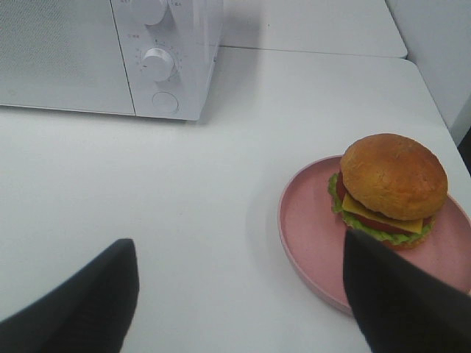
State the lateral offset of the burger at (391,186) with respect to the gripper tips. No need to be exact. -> 149 mm to the right
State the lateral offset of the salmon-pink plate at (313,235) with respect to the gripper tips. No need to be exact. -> 87 mm to the right
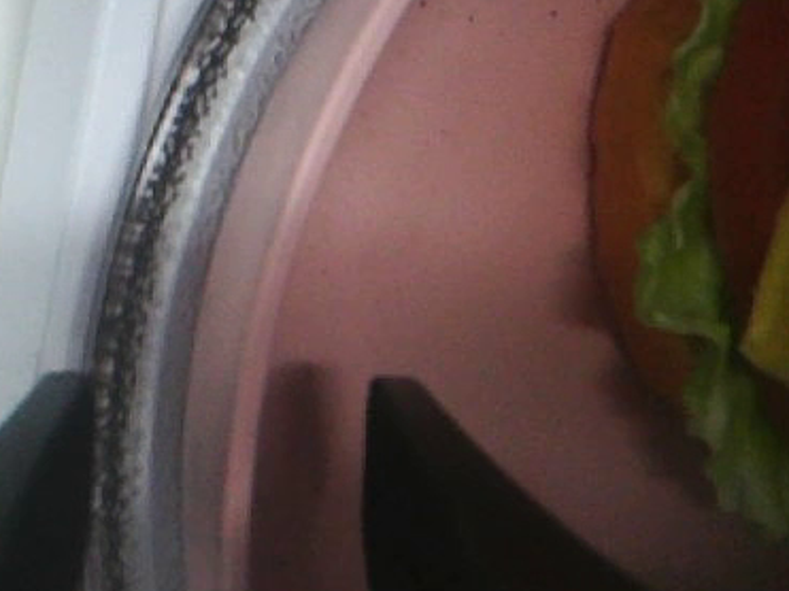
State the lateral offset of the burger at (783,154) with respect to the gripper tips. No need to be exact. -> 66 mm to the right
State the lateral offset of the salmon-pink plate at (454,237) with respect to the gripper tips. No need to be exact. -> 30 mm to the right
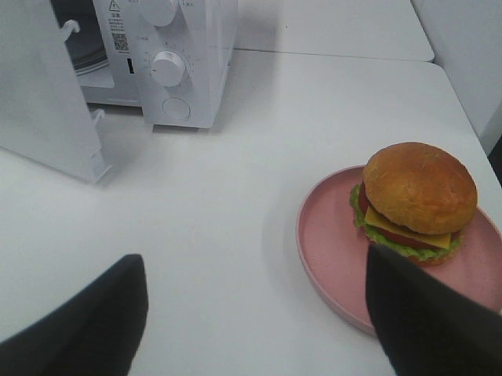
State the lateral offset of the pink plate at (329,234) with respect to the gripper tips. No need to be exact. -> 86 mm to the right
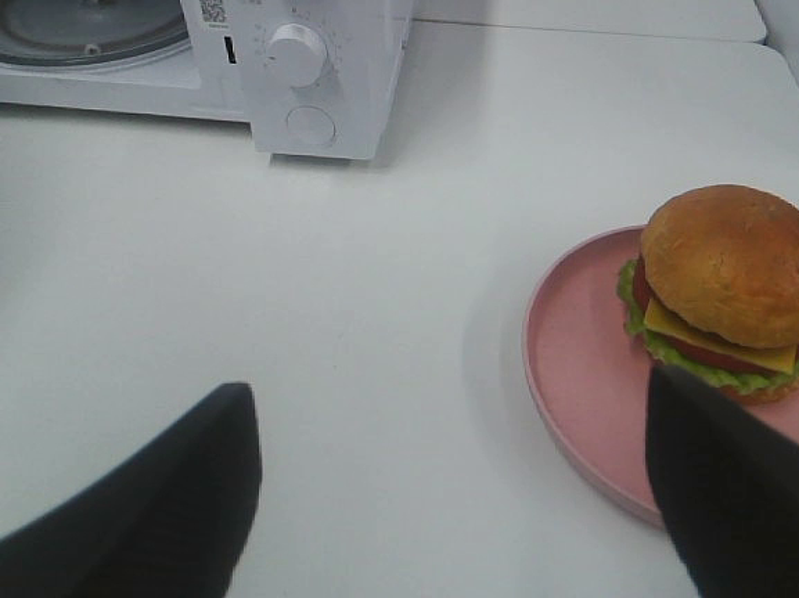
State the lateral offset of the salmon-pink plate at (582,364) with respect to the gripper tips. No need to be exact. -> 84 mm to the right
